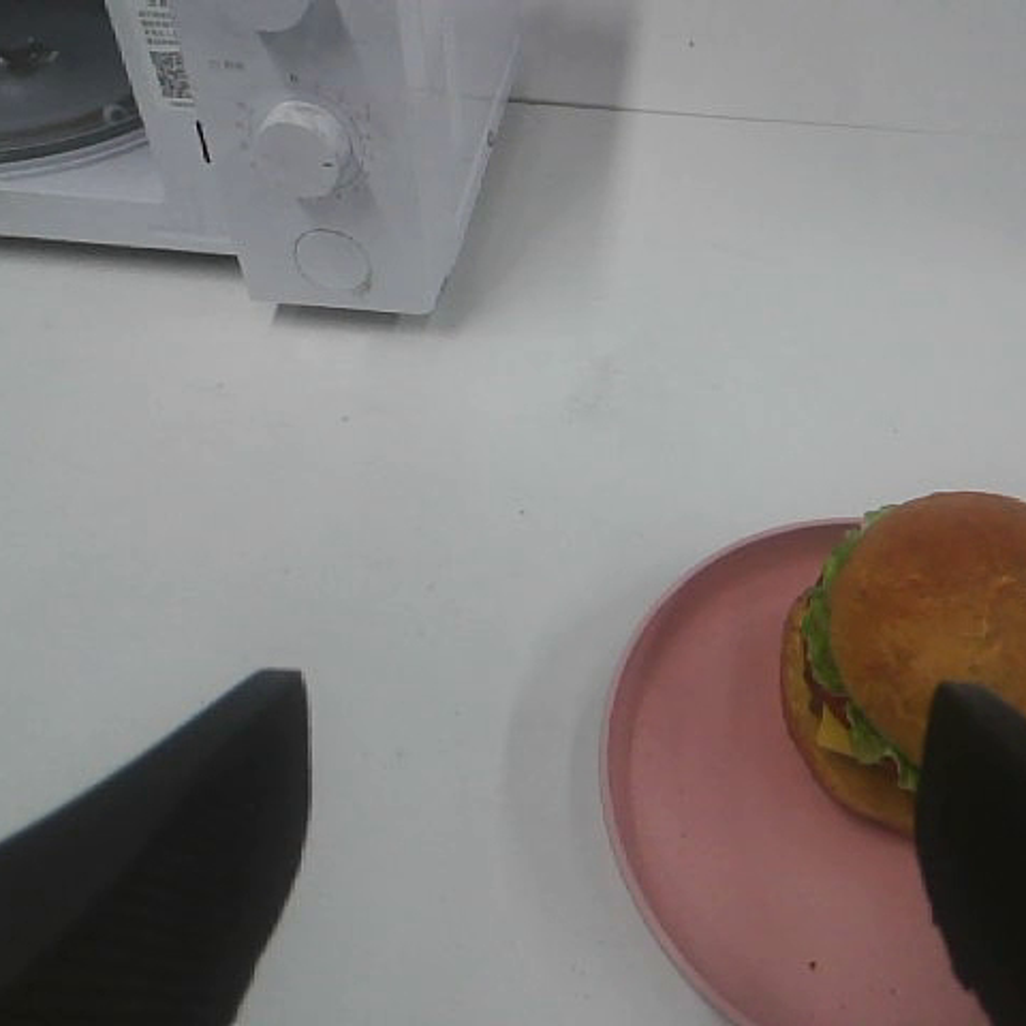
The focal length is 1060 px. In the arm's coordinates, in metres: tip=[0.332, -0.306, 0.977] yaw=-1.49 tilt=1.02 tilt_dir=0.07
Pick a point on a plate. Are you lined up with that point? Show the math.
Plate: pixel (691, 749)
Spot straight below the gripper: below the image
Gap right in the image ≈ 0.034 m
Gap up in the image ≈ 0.104 m
Image right, in the arm's axes = (cos(yaw), sin(yaw)) = (cos(-1.49), sin(-1.49)) = (0.081, -0.997)
Image up, in the arm's axes = (-sin(yaw), cos(yaw)) = (0.997, 0.081)
Move = gap right * image right + gap up * image up = 0.034 * (0.081, -0.997) + 0.104 * (0.997, 0.081) = (0.106, -0.025) m
Goal = tip + move = (0.332, -0.306) + (0.106, -0.025) = (0.438, -0.331) m
Length of the move = sqrt(0.106^2 + (-0.025)^2) = 0.109 m
Lined up (within 0.02 m)? 0.109 >= 0.02, so no
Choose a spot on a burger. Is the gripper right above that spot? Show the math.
Burger: pixel (980, 655)
Spot straight below the gripper: below the image
Gap right in the image ≈ 0.108 m
Gap up in the image ≈ 0.095 m
Image right, in the arm's axes = (cos(yaw), sin(yaw)) = (cos(-1.49), sin(-1.49)) = (0.081, -0.997)
Image up, in the arm's axes = (-sin(yaw), cos(yaw)) = (0.997, 0.081)
Move = gap right * image right + gap up * image up = 0.108 * (0.081, -0.997) + 0.095 * (0.997, 0.081) = (0.103, -0.100) m
Goal = tip + move = (0.332, -0.306) + (0.103, -0.100) = (0.435, -0.406) m
Length of the move = sqrt(0.103^2 + (-0.100)^2) = 0.144 m
Lined up (within 0.02 m)? 0.144 >= 0.02, so no
